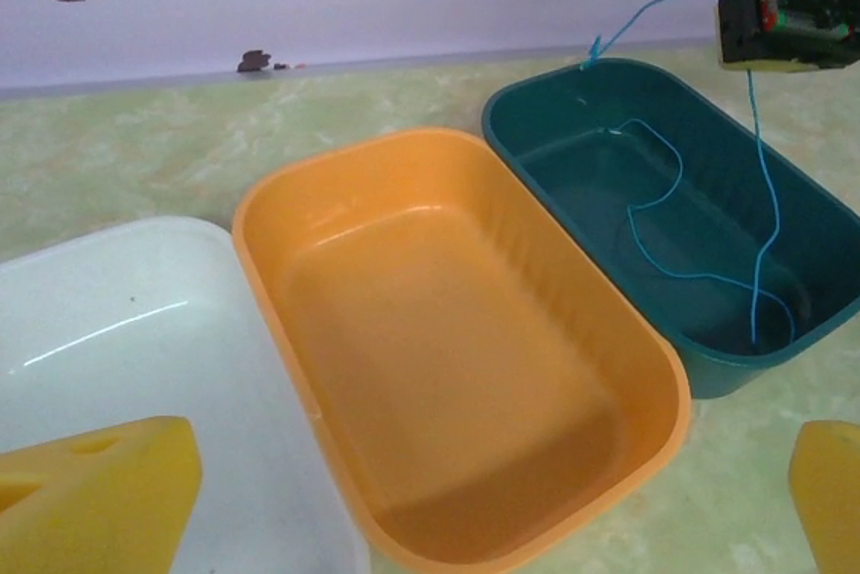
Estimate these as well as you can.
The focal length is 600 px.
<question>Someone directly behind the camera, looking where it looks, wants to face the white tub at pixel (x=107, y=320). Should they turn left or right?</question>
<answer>left</answer>
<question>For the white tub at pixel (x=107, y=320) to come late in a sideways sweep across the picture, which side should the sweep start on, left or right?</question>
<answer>right</answer>
